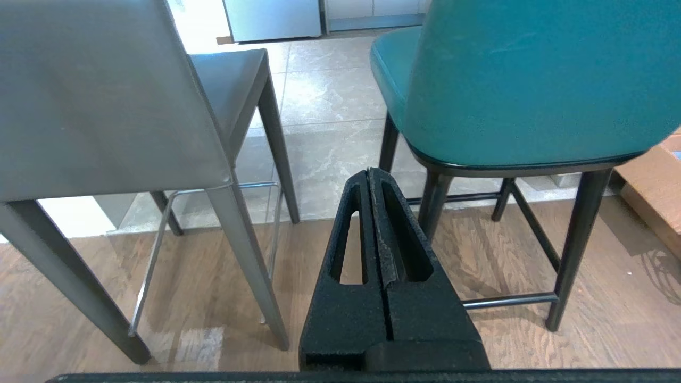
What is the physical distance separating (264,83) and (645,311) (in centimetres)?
110.5

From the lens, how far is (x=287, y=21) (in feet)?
7.67

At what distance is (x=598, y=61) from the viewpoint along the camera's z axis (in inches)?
13.52

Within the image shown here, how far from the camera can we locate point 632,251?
1014 mm

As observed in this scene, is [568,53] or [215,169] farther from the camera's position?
[215,169]

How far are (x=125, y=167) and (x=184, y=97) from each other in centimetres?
14.7

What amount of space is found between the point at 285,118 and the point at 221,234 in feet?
2.40

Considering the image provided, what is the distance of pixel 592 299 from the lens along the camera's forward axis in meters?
0.92

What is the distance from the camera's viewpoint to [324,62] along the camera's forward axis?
6.863 ft

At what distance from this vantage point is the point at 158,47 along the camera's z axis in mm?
359

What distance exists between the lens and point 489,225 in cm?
112.1

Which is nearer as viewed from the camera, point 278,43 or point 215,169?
point 215,169

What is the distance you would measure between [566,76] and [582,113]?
67 mm

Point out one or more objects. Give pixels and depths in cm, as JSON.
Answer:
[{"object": "grey stool", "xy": [101, 96], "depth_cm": 39.1}, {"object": "teal stool", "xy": [526, 80], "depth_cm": 36.2}, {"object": "cardboard box", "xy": [657, 197], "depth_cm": 94.4}]

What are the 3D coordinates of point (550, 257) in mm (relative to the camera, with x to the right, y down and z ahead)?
(490, 152, 804)

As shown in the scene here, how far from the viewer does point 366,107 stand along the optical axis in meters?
1.71

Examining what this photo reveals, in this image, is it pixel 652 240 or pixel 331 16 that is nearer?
pixel 652 240

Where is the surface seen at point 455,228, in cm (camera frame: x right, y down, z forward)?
(37.1, 11.7, 112.2)
